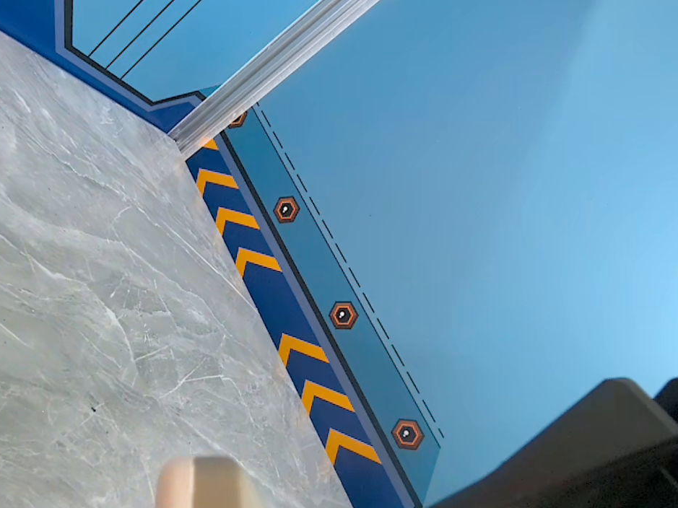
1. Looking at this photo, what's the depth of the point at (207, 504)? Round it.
7 cm.
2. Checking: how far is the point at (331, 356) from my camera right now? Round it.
81 cm.
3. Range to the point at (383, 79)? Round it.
84 cm.
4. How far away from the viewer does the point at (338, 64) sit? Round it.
86 cm.
